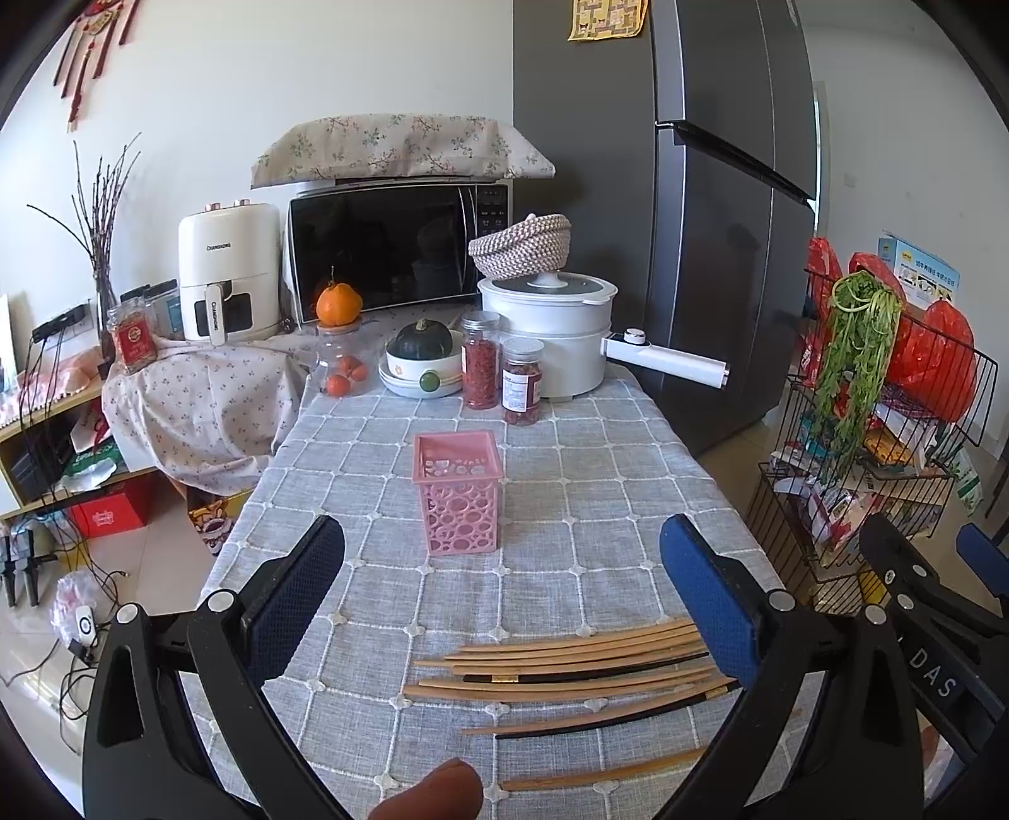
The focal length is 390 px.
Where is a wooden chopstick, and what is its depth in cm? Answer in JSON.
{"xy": [520, 693], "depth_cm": 23.4}
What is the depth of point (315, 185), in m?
0.554
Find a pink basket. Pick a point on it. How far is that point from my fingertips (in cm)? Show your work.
Where the fingertips would meet: at (503, 514), depth: about 13.1 cm
Pink basket: at (467, 516), depth: about 34.7 cm
Ahead = object depth - fingertip depth = 34.7 - 13.1 = 21.6 cm
Right of the fingertips: about -3.3 cm
Down from the fingertips: about 6.1 cm
Distance = sqrt(ahead^2 + right^2 + down^2) = sqrt(21.6^2 + (-3.3)^2 + 6.1^2) = 22.7 cm
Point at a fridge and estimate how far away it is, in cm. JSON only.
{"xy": [678, 135], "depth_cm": 51.9}
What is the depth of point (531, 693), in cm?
23.3
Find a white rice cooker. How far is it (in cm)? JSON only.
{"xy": [562, 308], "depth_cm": 55.3}
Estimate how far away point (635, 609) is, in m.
0.301
